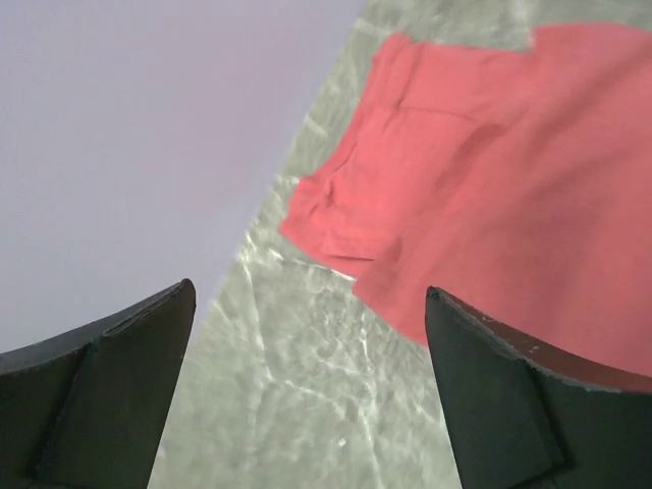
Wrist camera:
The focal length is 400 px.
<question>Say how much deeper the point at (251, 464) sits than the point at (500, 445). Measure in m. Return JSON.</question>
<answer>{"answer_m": 0.344}</answer>
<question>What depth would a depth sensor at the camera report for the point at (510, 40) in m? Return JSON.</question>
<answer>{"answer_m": 0.392}</answer>
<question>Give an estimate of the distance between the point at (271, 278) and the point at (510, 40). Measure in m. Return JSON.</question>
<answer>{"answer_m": 0.365}</answer>
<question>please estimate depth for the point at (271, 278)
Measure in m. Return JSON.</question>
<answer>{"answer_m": 0.495}</answer>
